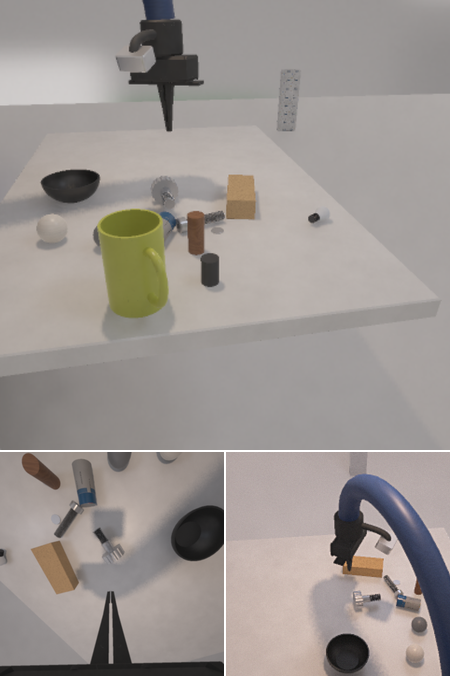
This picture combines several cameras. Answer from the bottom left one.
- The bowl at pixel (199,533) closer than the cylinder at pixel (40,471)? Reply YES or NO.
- NO
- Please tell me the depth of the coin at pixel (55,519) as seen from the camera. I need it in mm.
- 214 millimetres
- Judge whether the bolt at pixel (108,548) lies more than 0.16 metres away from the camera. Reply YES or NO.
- YES
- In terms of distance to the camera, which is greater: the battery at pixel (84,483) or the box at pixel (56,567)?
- the box
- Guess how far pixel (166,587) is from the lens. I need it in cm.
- 26.9 centimetres
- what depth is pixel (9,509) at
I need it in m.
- 0.211 metres
